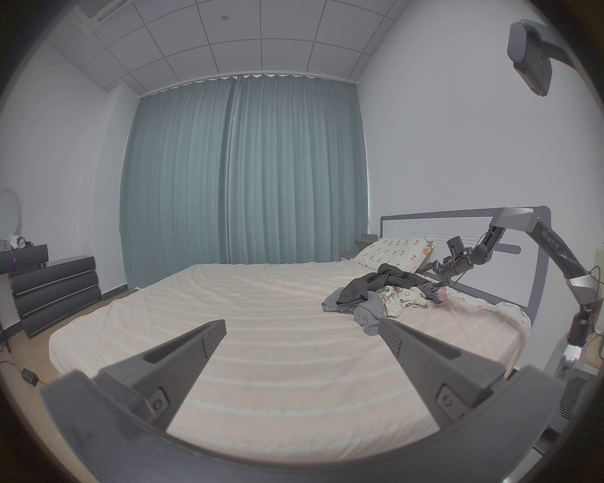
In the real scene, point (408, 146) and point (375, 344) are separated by 58.9 in, point to point.
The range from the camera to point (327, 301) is 28.1 in.
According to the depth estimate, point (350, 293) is 24.7 in from the camera.
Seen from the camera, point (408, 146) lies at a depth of 43.8 in.
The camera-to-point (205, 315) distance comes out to 23.6 in.
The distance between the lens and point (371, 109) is 61.4 in.
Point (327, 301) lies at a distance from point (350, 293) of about 5.3 in.
